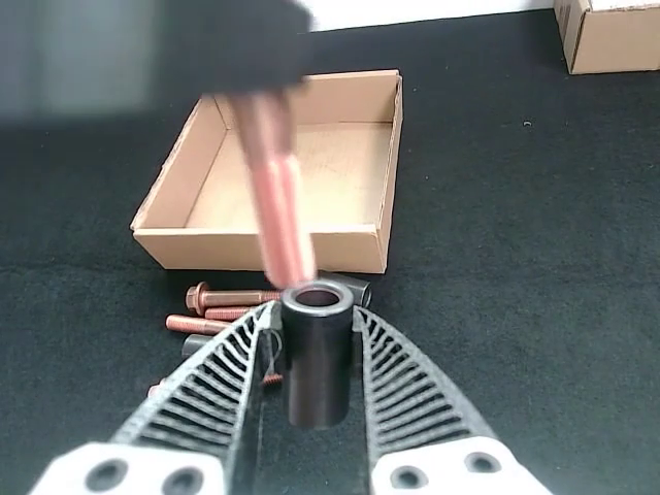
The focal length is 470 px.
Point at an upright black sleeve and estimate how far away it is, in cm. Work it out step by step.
Pixel: (317, 356)
Endpoints: (316, 281), (323, 428)
Size in the image = sqrt((323 - 316)^2 + (428 - 281)^2) = 147 px
Actual size: about 4.0 cm
Distance from the camera = focal length * actual size / size in the image = 470 * 4.0 / 147 = 12.8 cm
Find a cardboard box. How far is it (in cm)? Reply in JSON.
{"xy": [219, 250], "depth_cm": 30.0}
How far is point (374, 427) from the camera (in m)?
0.09
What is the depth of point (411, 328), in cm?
26.9
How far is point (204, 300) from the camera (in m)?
0.30
